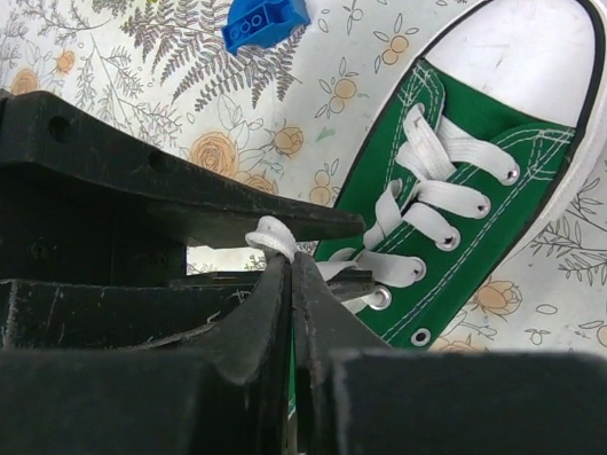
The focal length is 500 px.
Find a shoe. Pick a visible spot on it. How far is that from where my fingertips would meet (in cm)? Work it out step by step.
Where the fingertips would meet: pixel (292, 263), depth ≈ 14.9 cm
Shoe: pixel (481, 150), depth ≈ 18.8 cm
Ahead = object depth - fingertip depth = 18.8 - 14.9 = 3.9 cm
Right of the fingertips ≈ 7.1 cm
Down from the fingertips ≈ -3.8 cm
Distance = sqrt(ahead^2 + right^2 + down^2) = sqrt(3.9^2 + 7.1^2 + (-3.8)^2) = 8.9 cm
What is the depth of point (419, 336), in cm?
20.5
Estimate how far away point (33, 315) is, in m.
0.116
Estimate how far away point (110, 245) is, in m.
0.161
